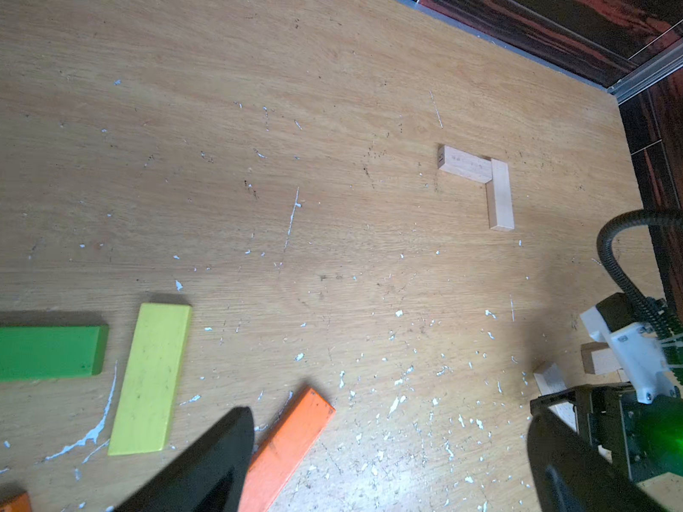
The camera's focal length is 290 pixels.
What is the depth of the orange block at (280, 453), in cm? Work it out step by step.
Actual size ≈ 3.1 cm
Edges: (264, 442), (298, 466)
Size in the image = √((298 − 264)² + (466 − 442)²) = 42 px
Depth = focal length × actual size / size in the image = 290 × 3.1 / 42 = 21.4 cm
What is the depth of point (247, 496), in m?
0.203
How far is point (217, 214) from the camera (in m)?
0.243
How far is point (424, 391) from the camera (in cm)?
29.1
